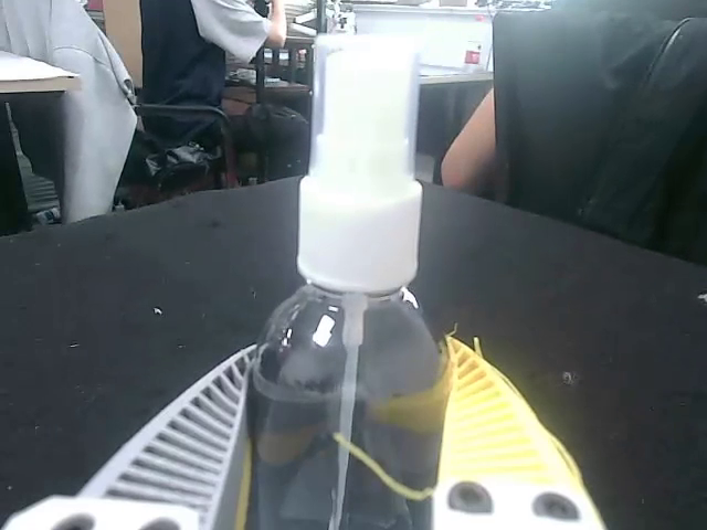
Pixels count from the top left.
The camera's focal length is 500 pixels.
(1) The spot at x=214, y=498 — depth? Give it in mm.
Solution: about 82 millimeters
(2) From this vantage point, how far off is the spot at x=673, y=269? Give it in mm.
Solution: about 363 millimeters
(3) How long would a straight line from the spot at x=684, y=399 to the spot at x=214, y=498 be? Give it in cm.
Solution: about 23.9 centimeters
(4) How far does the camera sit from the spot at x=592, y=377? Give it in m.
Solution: about 0.247 meters
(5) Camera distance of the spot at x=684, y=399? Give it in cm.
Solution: about 23.5 centimeters
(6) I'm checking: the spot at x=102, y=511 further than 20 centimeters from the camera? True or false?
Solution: false
